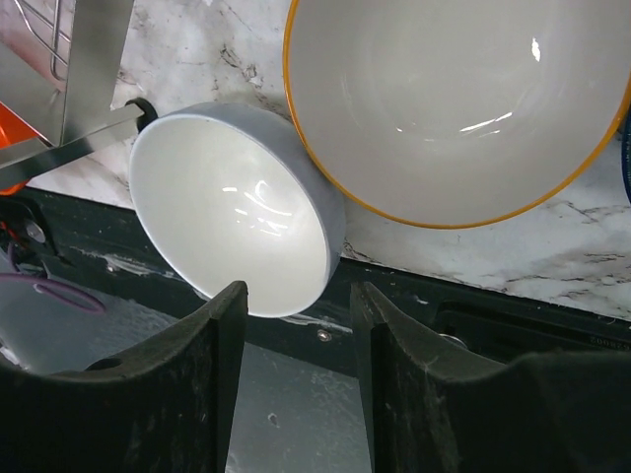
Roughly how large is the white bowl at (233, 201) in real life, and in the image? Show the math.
True span ≈ 11.0 cm
Edge pixels: (172, 113), (308, 306)
Span in pixels = √((308 - 172)² + (306 - 113)²) = 236 px
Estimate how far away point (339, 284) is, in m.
0.273
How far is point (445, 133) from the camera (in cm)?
17.2
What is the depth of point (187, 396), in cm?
7.5
